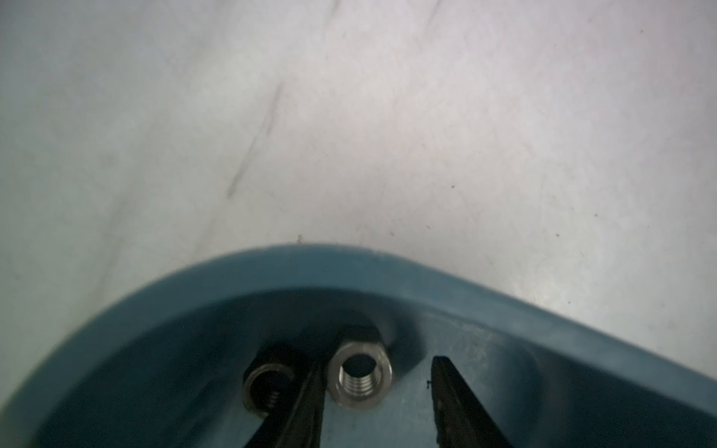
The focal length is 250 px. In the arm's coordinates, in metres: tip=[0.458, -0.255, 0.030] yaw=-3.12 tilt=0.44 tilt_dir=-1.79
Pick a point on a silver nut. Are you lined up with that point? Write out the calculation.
Silver nut: pixel (359, 375)
Spot straight below the gripper: (370, 367)
Gap right in the picture ≈ -0.004 m
Gap up in the picture ≈ -0.005 m
Picture right, in the arm's axes = (cos(yaw), sin(yaw)) = (cos(-3.12), sin(-3.12)) = (-1.000, -0.022)
Picture up, in the arm's axes = (-sin(yaw), cos(yaw)) = (0.022, -1.000)
Move = gap right * picture right + gap up * picture up = -0.004 * (-1.000, -0.022) + (-0.005) * (0.022, -1.000) = (0.004, 0.005) m
Goal = tip + move = (0.458, -0.255) + (0.004, 0.005) = (0.462, -0.250) m
Distance to move = sqrt(0.004^2 + 0.005^2) = 0.006 m
Lined up (within 0.02 m)? 0.006 < 0.02, so yes
